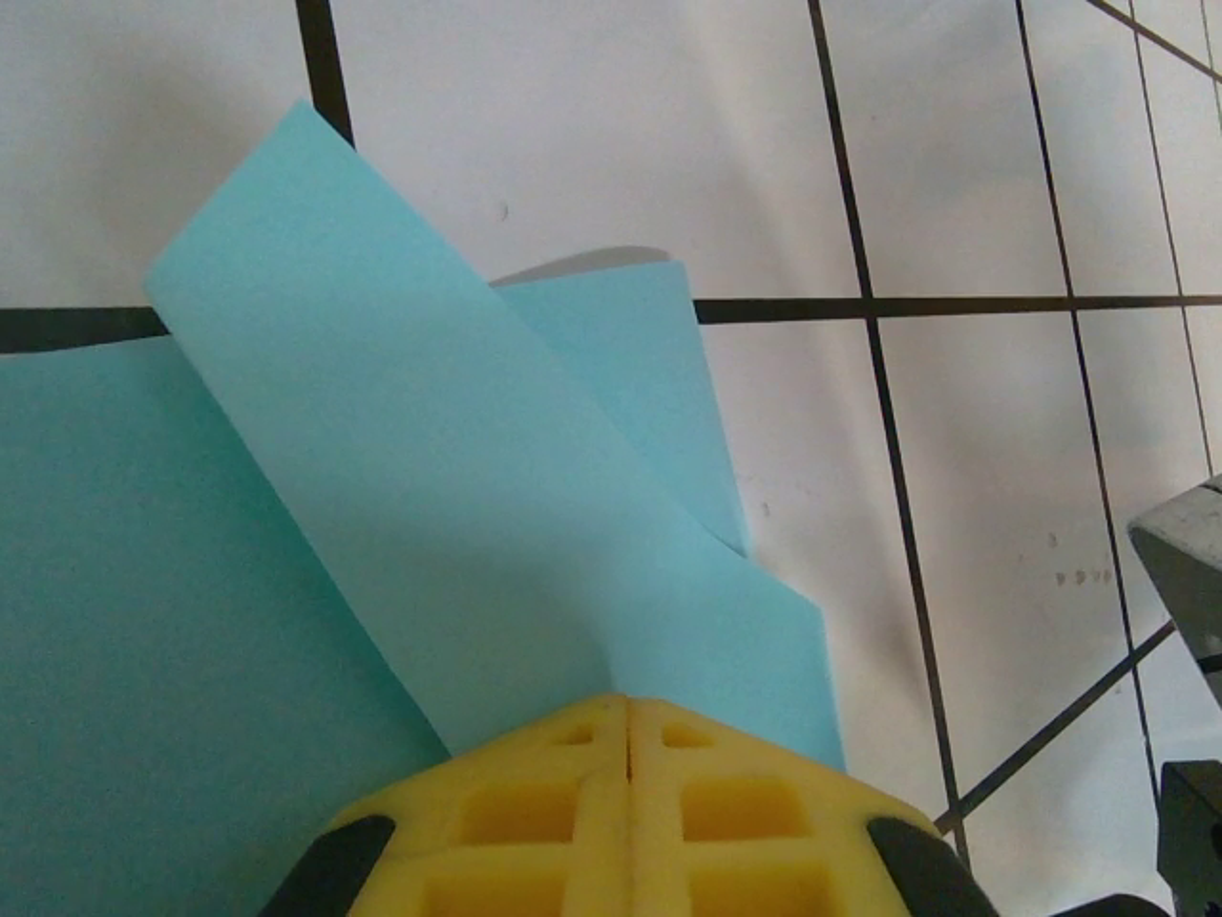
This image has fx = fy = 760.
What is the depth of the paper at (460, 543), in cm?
9.2
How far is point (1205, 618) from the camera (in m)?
0.095
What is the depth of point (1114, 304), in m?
0.227
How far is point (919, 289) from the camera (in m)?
0.158
